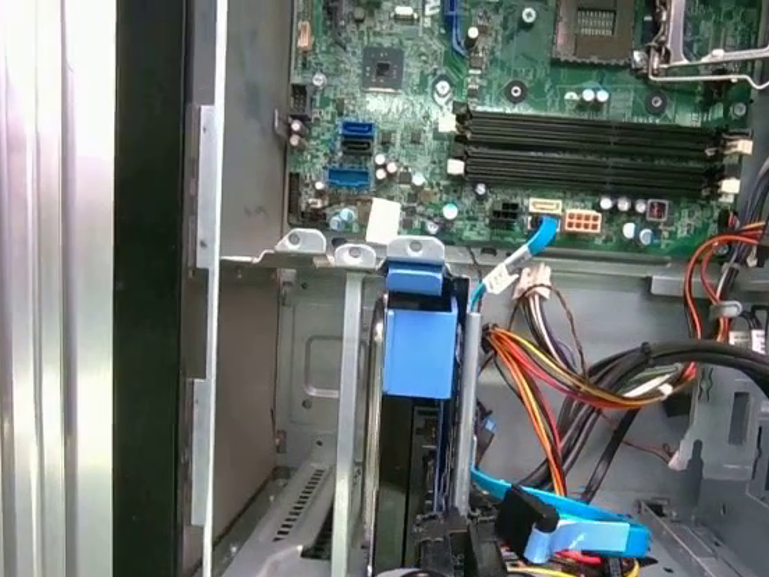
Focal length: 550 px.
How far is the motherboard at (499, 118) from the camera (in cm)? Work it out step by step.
True span ≈ 24.0 cm
Edge pixels: (291, 107), (746, 133)
Apparent span = √((746 - 291)² + (133 - 107)²) = 456 px
Depth = focal length · true span / apparent span = 550 · 24.0 / 456 = 28.9 cm
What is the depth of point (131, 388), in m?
0.154
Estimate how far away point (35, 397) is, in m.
0.336
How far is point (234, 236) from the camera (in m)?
0.238
